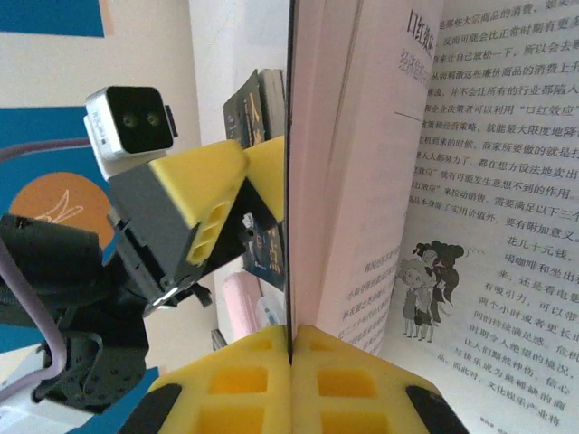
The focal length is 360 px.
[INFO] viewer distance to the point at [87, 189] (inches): 24.6
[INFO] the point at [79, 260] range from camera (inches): 9.1
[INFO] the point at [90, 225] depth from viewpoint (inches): 25.2
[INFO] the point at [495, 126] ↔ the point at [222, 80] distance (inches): 15.5
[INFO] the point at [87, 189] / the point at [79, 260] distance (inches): 18.0
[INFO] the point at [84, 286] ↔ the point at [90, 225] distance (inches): 18.3
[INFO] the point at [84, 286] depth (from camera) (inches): 9.2
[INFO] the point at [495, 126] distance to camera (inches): 6.1
